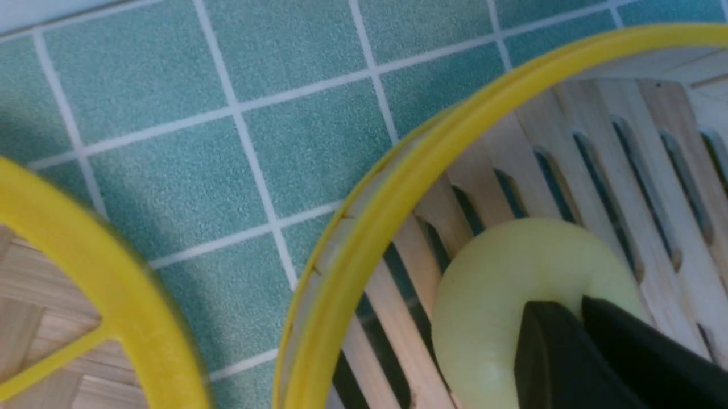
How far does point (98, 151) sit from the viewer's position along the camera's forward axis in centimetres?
15.8

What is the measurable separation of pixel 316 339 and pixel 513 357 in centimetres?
4.3

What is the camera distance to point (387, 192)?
0.118 m

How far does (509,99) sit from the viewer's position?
4.90 inches

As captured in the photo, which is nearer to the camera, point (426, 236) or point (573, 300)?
point (573, 300)

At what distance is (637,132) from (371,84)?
8.8 cm

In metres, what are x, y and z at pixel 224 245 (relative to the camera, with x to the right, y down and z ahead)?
(-0.046, 0.011, 0.165)

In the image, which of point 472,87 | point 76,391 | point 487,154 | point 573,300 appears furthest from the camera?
point 472,87

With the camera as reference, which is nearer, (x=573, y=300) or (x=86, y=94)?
(x=573, y=300)

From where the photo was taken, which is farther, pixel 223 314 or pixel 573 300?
pixel 223 314

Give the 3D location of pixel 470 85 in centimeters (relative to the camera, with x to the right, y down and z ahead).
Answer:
(3.6, -4.4, 18.1)

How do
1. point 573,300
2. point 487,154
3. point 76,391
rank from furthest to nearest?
point 487,154 → point 76,391 → point 573,300

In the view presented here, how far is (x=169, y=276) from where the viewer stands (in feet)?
0.523

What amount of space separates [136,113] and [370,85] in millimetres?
76

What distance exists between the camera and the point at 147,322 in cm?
14.3

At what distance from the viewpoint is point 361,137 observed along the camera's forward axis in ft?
0.571

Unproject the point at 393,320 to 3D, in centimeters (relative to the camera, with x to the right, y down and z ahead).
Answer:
(0.8, 3.1, 14.7)

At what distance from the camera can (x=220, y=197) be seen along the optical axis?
0.544ft

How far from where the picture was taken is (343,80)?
0.572 ft

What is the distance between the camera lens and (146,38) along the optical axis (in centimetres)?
16.3

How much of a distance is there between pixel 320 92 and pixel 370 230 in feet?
0.243

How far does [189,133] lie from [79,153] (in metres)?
0.032

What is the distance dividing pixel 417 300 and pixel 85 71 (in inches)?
4.85
